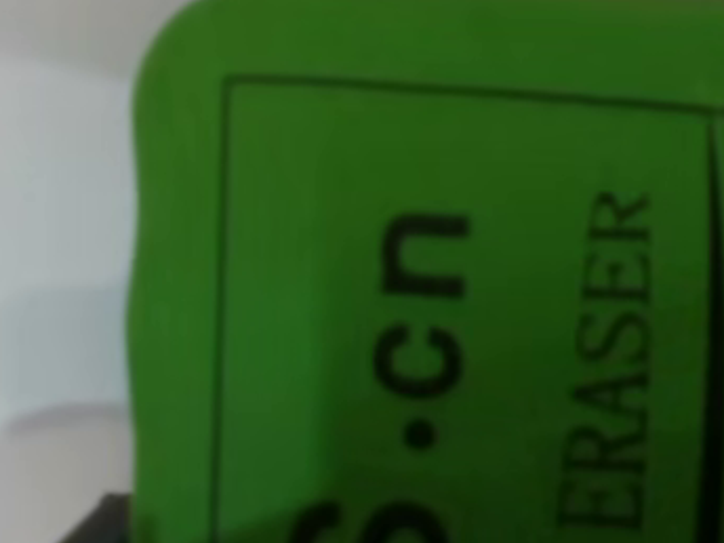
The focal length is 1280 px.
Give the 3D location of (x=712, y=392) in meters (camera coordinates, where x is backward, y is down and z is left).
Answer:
(-0.093, 0.009, -0.026)

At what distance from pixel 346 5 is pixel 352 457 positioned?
3.3 cm

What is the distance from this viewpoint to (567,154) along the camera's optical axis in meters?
0.089

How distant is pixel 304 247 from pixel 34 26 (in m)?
0.049

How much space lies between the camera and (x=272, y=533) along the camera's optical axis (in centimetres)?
9.9

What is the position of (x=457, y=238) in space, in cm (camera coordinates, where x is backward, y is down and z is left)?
(-9.2, -0.2, -0.7)

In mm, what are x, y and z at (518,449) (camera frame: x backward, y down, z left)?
(-95, 13, -12)

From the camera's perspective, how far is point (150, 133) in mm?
91

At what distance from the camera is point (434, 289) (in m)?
0.093

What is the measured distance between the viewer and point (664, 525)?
9.6 centimetres

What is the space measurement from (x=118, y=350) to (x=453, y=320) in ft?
0.181

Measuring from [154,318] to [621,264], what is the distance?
34 mm

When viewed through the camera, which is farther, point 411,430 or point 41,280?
point 41,280

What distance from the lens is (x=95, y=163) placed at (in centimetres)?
13.1

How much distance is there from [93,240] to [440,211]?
0.177 ft

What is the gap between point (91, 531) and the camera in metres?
0.109

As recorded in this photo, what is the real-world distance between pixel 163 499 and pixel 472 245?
1.21 inches

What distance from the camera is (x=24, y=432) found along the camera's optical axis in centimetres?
14.3

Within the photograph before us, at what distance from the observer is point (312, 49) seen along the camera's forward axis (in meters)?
0.089

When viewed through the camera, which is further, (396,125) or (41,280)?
(41,280)

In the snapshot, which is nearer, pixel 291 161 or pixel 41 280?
pixel 291 161
